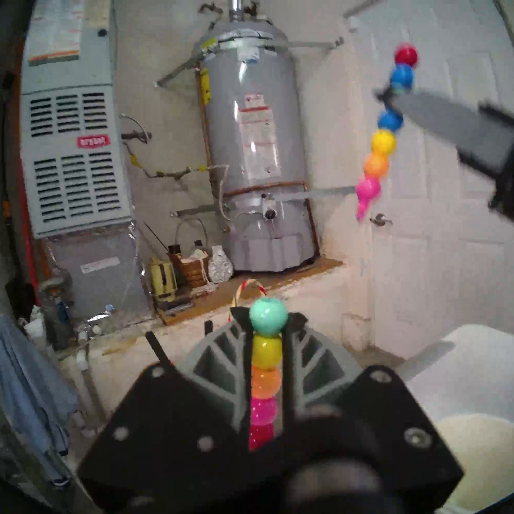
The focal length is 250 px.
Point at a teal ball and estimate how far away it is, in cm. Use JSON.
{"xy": [268, 314], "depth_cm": 10.3}
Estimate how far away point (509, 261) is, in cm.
89.2
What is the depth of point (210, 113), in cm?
135.8
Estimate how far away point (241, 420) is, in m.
0.07
